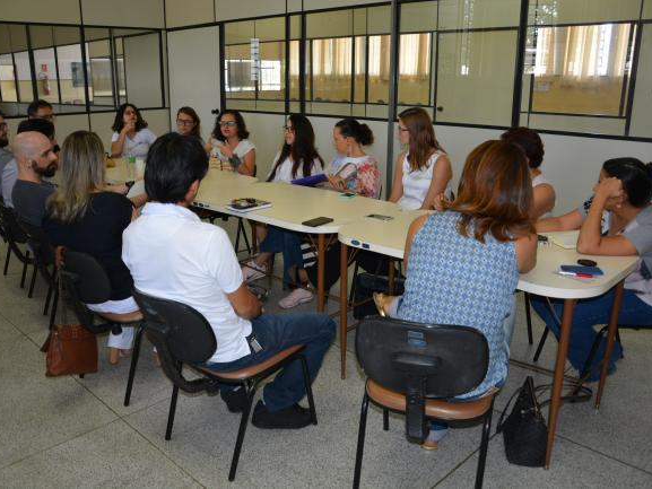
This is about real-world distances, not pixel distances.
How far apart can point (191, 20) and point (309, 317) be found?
252 inches

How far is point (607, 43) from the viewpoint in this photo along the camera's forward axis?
4372 mm

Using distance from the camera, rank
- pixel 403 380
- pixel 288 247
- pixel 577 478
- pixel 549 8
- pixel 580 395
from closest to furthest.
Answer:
pixel 403 380 → pixel 577 478 → pixel 580 395 → pixel 288 247 → pixel 549 8

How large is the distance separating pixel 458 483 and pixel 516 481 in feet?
0.73

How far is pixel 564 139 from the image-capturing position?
4583mm

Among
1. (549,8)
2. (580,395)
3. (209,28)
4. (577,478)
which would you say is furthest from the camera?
(209,28)

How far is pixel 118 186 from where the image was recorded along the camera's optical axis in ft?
12.4

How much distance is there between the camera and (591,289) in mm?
1990

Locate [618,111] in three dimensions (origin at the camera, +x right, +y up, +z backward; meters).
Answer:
(2.22, 1.01, -4.37)

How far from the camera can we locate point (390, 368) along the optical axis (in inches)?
69.5

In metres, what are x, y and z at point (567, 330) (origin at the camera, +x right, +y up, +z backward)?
(0.88, -0.31, -2.08)

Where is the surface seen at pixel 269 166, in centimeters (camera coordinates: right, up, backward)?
(-70, 96, -703)

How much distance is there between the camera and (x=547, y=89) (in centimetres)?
471

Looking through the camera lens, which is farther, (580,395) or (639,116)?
(639,116)

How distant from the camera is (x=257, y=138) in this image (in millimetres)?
7149

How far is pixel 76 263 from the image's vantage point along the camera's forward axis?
8.10ft

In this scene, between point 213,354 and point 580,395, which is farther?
point 580,395

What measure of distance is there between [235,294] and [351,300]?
1.92m

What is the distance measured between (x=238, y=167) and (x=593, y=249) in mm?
3099

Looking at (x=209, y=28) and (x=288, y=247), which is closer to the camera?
(x=288, y=247)

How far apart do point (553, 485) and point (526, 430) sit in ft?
0.68

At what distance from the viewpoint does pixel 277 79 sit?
687 centimetres

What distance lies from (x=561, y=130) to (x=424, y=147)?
5.34 feet
